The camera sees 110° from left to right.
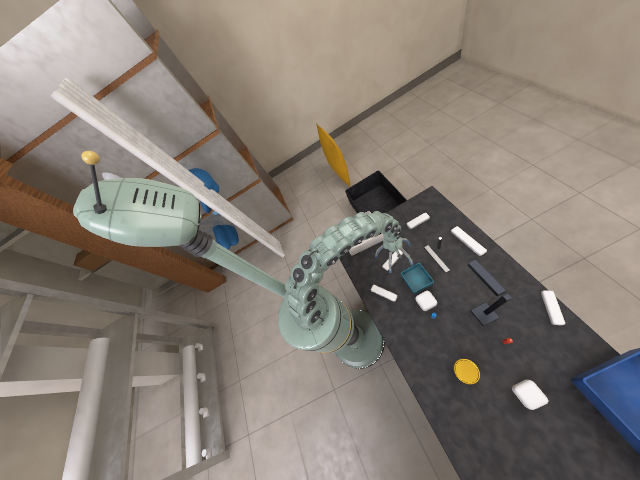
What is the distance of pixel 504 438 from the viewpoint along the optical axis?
0.955 meters

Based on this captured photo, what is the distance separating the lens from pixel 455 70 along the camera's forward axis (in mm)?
3220

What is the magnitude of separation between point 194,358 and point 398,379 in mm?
2076

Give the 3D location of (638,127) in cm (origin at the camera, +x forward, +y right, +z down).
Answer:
(203.6, 288.0, -101.7)

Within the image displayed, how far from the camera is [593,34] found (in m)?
1.997

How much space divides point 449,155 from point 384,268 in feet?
6.448

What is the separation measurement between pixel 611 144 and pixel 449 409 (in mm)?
2821

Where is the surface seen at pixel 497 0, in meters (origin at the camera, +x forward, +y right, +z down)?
(2.505, 1.975, -2.665)

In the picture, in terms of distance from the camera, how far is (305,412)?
1.941 m

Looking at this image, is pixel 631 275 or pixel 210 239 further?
pixel 631 275

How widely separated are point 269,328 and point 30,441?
2.031 metres

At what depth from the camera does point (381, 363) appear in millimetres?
1907

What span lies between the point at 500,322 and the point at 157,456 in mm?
3229

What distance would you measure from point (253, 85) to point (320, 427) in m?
3.487

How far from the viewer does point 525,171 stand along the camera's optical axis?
2215 mm

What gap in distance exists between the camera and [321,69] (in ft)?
8.970

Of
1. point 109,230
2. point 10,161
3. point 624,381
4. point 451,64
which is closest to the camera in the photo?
point 109,230

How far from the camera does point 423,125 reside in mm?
2959

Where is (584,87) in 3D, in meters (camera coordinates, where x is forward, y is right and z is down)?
(2.240, 2.632, -1.517)

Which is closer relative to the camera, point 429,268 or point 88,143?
point 429,268

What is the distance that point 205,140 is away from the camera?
1854mm

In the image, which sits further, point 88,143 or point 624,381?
point 88,143

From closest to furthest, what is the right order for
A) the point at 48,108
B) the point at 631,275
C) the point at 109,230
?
the point at 109,230, the point at 48,108, the point at 631,275
